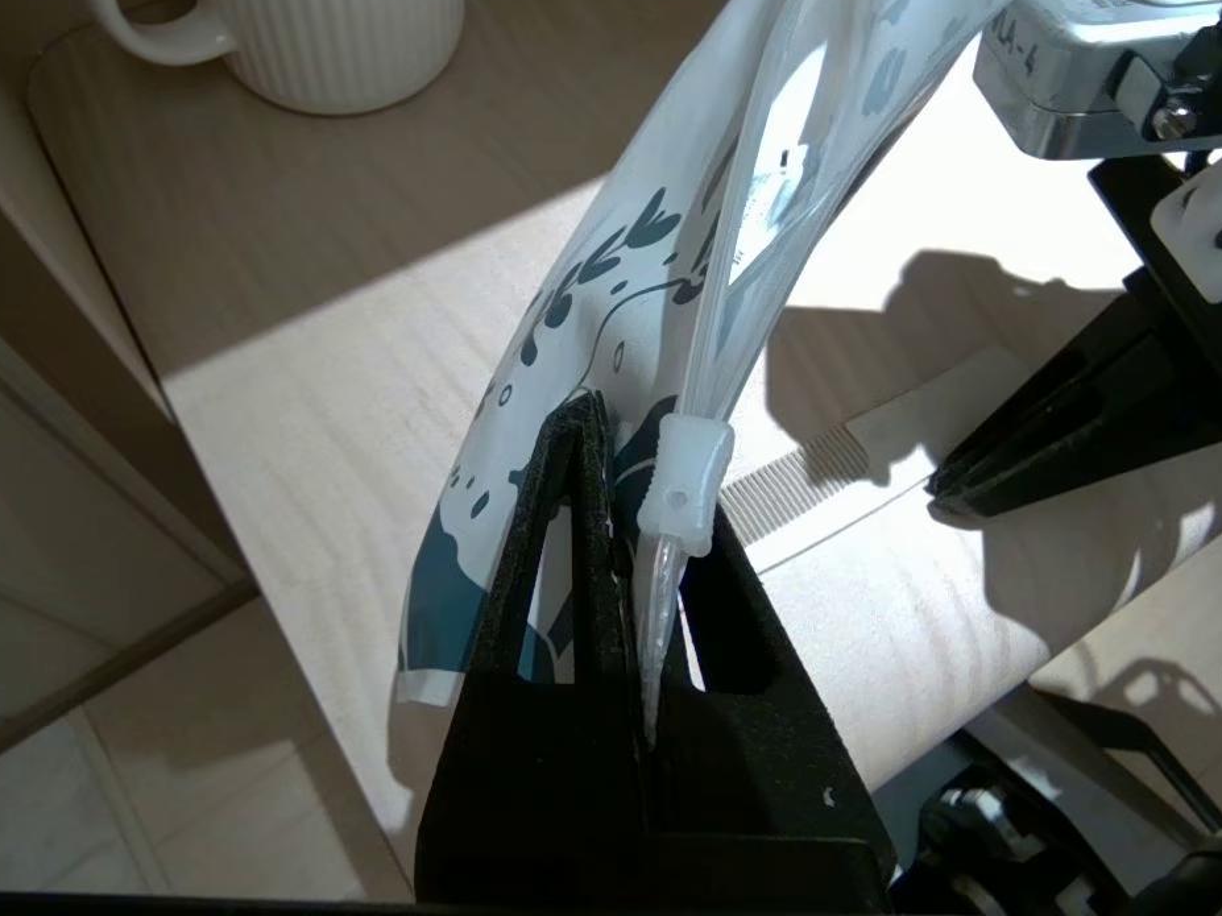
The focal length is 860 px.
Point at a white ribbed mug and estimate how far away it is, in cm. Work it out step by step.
Pixel: (330, 37)
Edges: (116, 40), (456, 40)
Size in the image = 456 - 116 = 340 px
Real size: about 11.0 cm
Distance = focal length * real size / size in the image = 860 * 11.0 / 340 = 27.8 cm
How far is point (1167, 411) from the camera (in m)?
0.21
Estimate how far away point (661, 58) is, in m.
0.32
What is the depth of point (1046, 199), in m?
0.31
